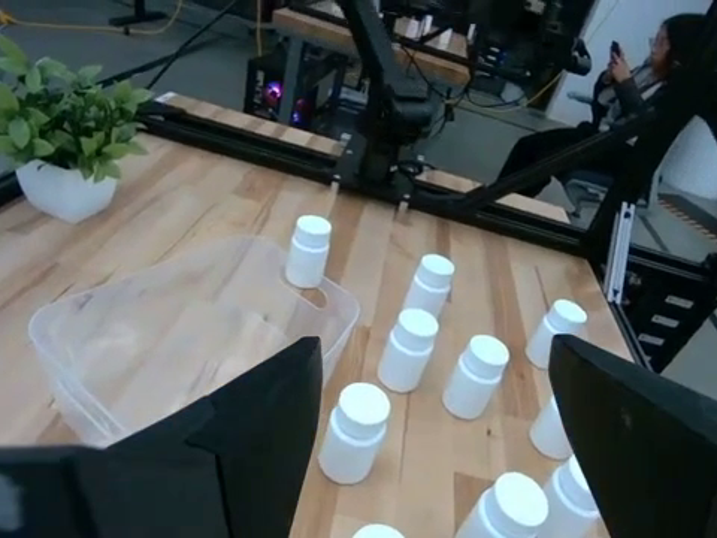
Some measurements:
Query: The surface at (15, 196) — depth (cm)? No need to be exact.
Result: 54 centimetres.
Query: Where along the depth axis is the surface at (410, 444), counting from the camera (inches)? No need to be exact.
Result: 15 inches.
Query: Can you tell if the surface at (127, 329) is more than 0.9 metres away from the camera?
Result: No.
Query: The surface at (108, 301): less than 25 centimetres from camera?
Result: No.
